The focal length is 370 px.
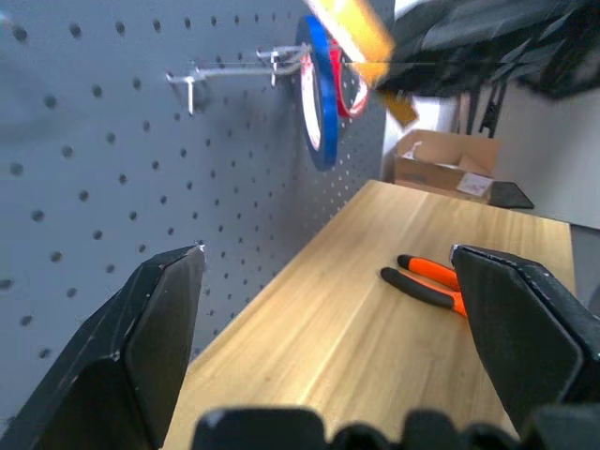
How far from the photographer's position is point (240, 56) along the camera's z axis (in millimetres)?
291

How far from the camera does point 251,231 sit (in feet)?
1.182

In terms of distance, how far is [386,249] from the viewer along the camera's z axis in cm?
47.4

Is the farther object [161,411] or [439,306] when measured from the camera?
[439,306]

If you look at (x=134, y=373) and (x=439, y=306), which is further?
(x=439, y=306)

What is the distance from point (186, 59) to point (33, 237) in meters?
0.144

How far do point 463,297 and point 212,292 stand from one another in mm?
260

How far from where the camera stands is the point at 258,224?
0.368 meters

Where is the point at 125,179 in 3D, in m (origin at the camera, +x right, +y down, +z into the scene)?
(-0.108, -0.030, 0.227)

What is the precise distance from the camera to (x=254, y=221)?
360mm

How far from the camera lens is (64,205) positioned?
198 millimetres

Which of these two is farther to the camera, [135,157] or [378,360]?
[378,360]

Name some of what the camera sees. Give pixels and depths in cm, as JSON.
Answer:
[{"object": "pliers", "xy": [420, 291], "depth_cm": 38.1}]

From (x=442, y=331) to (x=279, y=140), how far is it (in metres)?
0.246

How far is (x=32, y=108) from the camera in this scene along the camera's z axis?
0.173 metres

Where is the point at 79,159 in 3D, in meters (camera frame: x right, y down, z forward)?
(-0.120, -0.037, 0.199)

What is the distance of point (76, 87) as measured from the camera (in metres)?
0.188

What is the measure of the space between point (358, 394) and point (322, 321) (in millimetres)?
83
